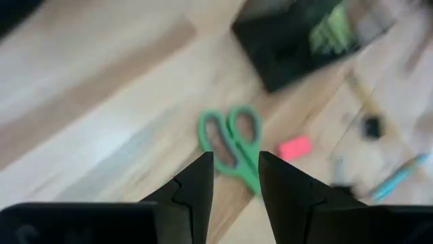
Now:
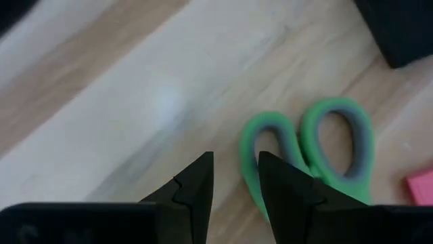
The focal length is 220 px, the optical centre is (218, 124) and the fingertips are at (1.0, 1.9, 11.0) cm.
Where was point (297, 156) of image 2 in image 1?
[228, 134]
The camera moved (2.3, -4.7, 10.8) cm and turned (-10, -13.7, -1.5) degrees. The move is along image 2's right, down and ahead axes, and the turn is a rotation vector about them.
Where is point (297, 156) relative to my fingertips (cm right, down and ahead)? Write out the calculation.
Match in image 1: (228, 134)
Lens distortion: small
With the camera's turn undone = (228, 134) rotated by (10, 13.7, 1.5) degrees = (283, 96)
Disparity in y = 96 - 156 = -60 px
Pixels from centre = 96 - 124 = -28 px
Depth = (focal length × move down - pixels from centre × move ahead) / disparity = (220 × (-4.7) - (-28) × 10.8) / (-60) = (-1034 - (-302.4)) / (-60) = -731.6 / (-60) = 12.2 cm
Right of the camera = (x - centre x) × depth / focal length = (297 - 218) × 12.2 / 220 = 4.4 cm
Down from the camera = (y - centre y) × depth / focal length = (156 - 124) × 12.2 / 220 = 1.8 cm
From the fingertips = (right, down, depth) - fingertips = (4.4, 1.8, 12.2) - (1.0, 1.9, 11.0) = (3.4, -0.1, 1.2) cm
Would the fingertips close on that exact spot? maybe
